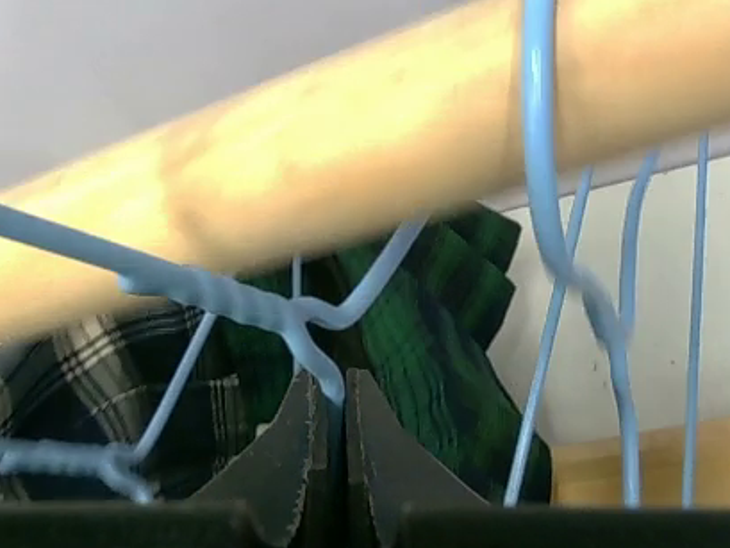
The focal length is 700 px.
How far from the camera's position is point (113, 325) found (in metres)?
0.37

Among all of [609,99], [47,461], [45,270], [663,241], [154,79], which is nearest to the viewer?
[609,99]

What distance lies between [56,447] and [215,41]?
384 mm

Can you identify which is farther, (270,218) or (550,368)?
(550,368)

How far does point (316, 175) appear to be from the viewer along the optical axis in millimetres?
100

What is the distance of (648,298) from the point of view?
0.68 meters

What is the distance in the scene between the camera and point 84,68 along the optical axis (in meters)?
0.61

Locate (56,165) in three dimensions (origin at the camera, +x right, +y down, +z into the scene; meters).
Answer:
(-0.317, -0.111, 0.708)

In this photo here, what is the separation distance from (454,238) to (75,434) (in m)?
0.33

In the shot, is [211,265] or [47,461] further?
[47,461]

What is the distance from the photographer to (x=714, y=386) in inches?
24.13

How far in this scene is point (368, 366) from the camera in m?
0.30

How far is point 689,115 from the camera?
0.302 ft

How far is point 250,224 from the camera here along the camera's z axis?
0.10m

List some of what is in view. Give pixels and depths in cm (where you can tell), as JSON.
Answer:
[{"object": "rod", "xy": [357, 125], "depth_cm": 9.8}, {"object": "blue hanger", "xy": [215, 295]}]

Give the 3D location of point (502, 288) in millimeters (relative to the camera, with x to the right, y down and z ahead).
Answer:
(119, 13, 614)

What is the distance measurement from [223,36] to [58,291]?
1.688ft

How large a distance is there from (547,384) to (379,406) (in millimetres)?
585
